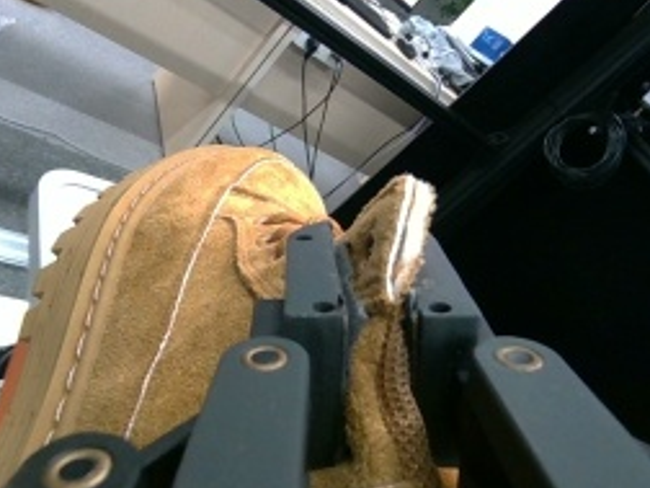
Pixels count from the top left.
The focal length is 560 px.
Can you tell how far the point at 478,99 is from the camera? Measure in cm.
131.3 cm
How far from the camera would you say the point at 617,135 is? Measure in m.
1.172 m
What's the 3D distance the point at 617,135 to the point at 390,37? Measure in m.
0.769 m
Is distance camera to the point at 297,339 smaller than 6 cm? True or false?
False
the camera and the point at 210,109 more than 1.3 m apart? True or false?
True
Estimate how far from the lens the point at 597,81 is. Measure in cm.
119.2 cm
